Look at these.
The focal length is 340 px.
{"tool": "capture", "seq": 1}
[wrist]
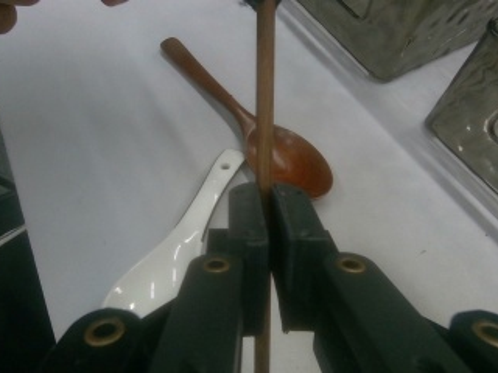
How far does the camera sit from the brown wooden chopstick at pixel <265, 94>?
Along the camera's viewing axis, the brown wooden chopstick at pixel <265, 94> is 9.4 centimetres out.

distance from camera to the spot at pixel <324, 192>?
The z-distance from the camera to the spot at pixel <324, 192> is 19.4 centimetres.

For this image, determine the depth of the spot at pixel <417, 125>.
The camera sees the spot at pixel <417, 125> at a depth of 23.8 centimetres.

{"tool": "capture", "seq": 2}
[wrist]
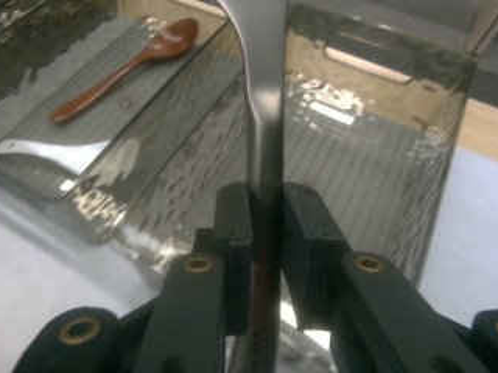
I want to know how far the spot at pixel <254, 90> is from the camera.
The spot at pixel <254, 90> lies at roughly 9.0 centimetres from the camera.

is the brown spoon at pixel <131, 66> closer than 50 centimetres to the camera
Yes.

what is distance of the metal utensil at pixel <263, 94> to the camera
The range from the camera to the metal utensil at pixel <263, 94> is 9.0 centimetres.

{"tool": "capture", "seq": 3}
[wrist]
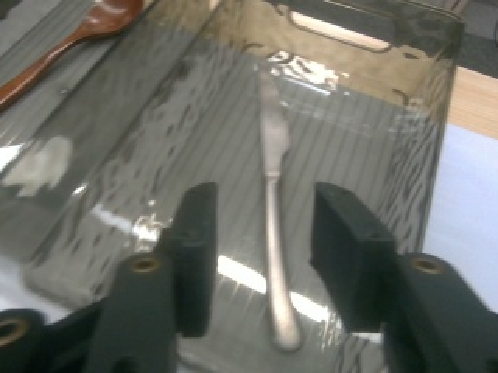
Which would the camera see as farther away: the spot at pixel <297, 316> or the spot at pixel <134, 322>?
Of the pair the spot at pixel <297, 316> and the spot at pixel <134, 322>, the one farther out is the spot at pixel <297, 316>.

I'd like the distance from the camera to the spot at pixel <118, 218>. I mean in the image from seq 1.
The camera is separated from the spot at pixel <118, 218> by 20.6 centimetres.

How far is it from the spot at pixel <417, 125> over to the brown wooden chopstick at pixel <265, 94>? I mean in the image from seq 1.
The actual distance between the spot at pixel <417, 125> and the brown wooden chopstick at pixel <265, 94> is close to 18.2 centimetres.

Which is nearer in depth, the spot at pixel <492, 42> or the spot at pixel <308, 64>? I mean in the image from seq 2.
Of the two, the spot at pixel <492, 42> and the spot at pixel <308, 64>, the one nearest the camera is the spot at pixel <308, 64>.

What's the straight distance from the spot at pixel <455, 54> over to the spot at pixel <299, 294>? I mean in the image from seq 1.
The 3D distance between the spot at pixel <455, 54> and the spot at pixel <299, 294> comes to 27.8 centimetres.

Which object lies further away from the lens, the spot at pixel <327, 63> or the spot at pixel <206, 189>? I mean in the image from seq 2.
Measured from the camera, the farther of the spot at pixel <327, 63> and the spot at pixel <206, 189> is the spot at pixel <327, 63>.

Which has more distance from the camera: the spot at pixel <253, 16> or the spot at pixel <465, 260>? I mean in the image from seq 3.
Depth comparison of the spot at pixel <465, 260> and the spot at pixel <253, 16>: the farther is the spot at pixel <253, 16>.

